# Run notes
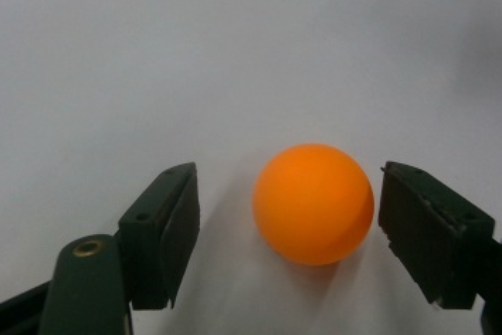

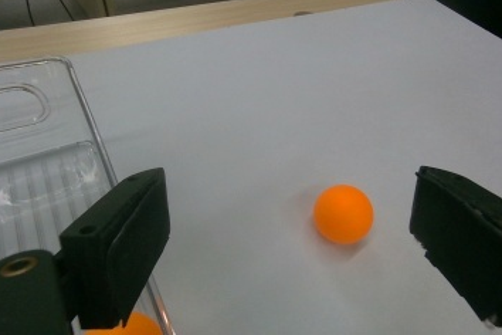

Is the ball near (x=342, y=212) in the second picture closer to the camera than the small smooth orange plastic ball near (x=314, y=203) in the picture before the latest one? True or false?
false
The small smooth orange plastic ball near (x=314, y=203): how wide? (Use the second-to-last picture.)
3.7 cm
